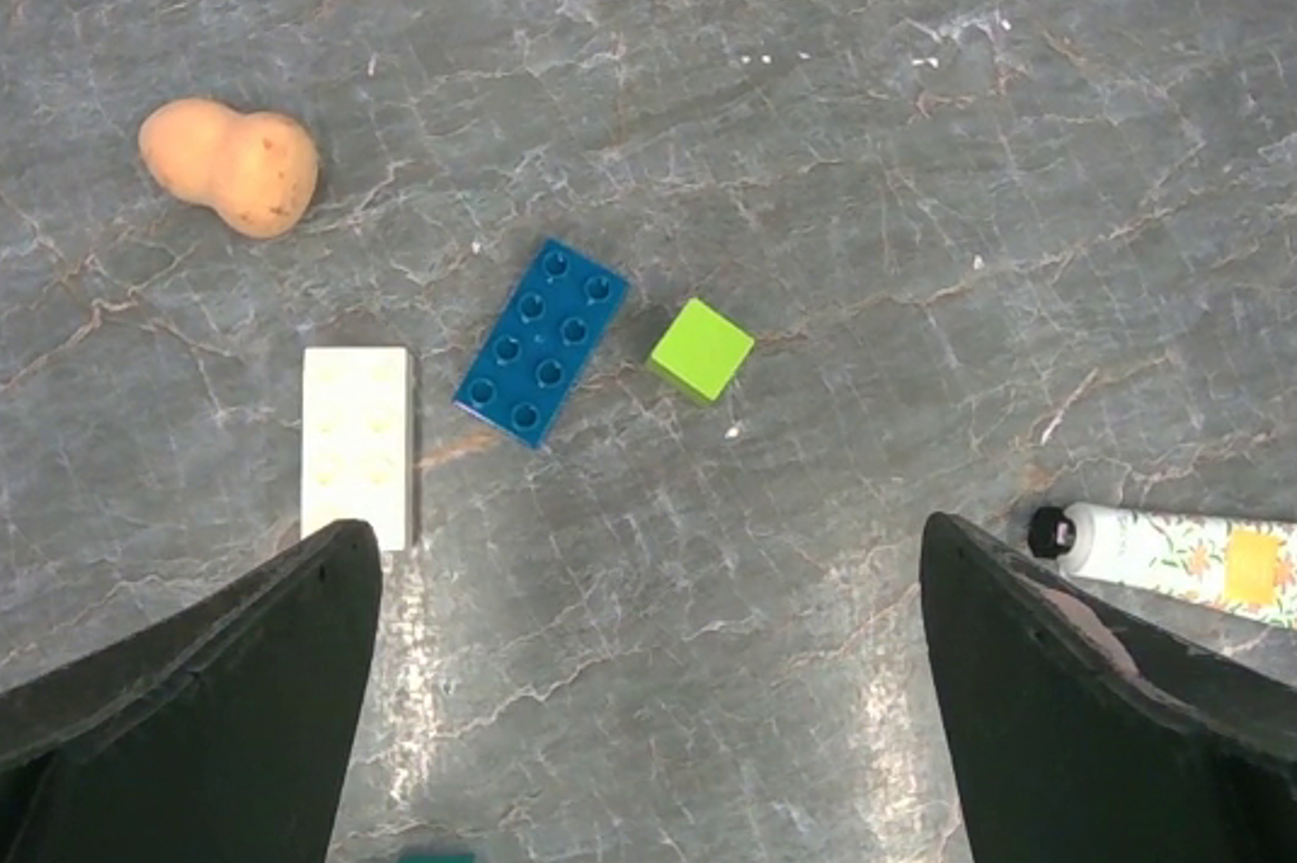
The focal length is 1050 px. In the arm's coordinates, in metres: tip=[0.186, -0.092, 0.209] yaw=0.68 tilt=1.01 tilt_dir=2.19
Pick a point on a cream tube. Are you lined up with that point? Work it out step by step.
Cream tube: pixel (1237, 566)
Going straight down, the gripper lands at: (601, 542)
Error right in the image ≈ 0.217 m
Error up in the image ≈ -0.011 m
Image right, in the arm's axes = (cos(yaw), sin(yaw)) = (cos(0.68), sin(0.68)) = (0.778, 0.629)
Image up, in the arm's axes = (-sin(yaw), cos(yaw)) = (-0.629, 0.778)
Move = error right × image right + error up × image up = 0.217 × (0.778, 0.629) + (-0.011) × (-0.629, 0.778) = (0.176, 0.128) m
Goal = tip + move = (0.186, -0.092) + (0.176, 0.128) = (0.362, 0.036) m
Length of the move = √(0.176² + 0.128²) = 0.218 m
Lined up (within 0.02 m)? 0.218 ≥ 0.02, so no
